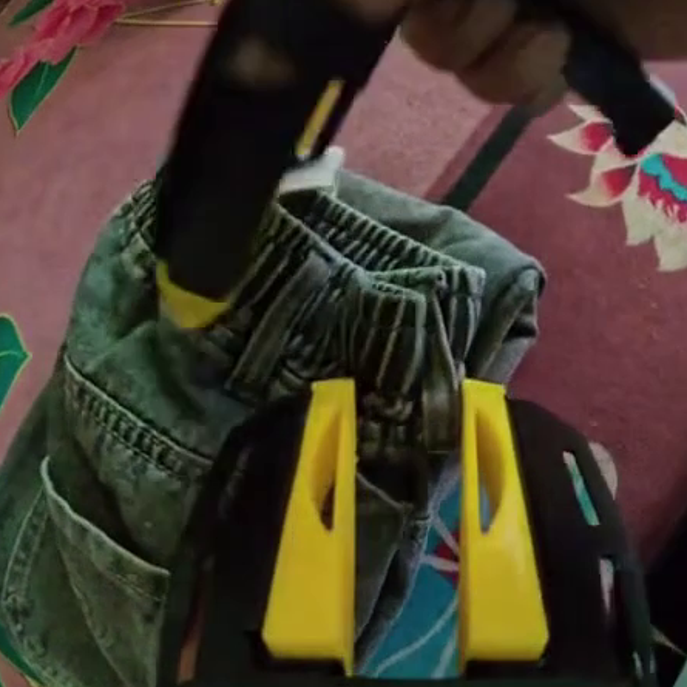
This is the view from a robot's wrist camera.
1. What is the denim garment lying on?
A pink floral cloth
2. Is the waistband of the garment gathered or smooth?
Gathered
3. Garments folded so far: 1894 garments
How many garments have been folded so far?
1894 garments have been folded so far.
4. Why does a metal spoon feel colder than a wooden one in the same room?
Metal conducts heat away from your hand faster than wood does.
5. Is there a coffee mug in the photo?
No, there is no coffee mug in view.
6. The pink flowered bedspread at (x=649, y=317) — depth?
Depth: 26.2cm.
